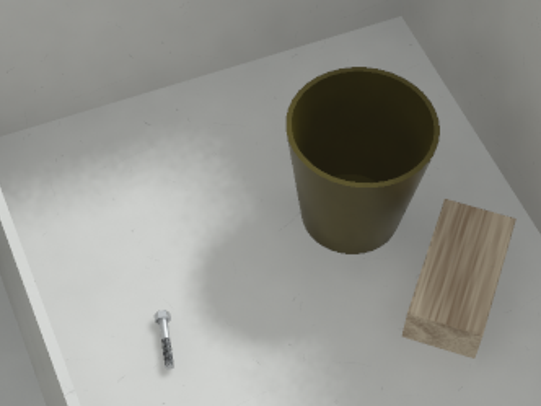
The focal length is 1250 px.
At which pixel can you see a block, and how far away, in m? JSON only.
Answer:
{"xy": [458, 278], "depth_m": 0.673}

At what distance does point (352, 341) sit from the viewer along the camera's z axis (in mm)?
679

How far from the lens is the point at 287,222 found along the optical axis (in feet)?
2.37

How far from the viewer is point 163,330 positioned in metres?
0.67

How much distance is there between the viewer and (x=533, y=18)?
0.66 metres

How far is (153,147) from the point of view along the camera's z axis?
0.75 metres

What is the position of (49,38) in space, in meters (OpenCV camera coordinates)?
(-0.125, -0.093, 0.707)

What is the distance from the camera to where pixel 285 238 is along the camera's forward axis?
0.72m

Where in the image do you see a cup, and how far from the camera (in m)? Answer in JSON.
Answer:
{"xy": [359, 145], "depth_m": 0.724}

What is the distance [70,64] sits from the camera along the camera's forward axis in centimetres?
73.1

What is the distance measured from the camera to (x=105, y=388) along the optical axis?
65.8 centimetres

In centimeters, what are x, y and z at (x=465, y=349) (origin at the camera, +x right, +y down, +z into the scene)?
(10.4, 7.9, 67.0)
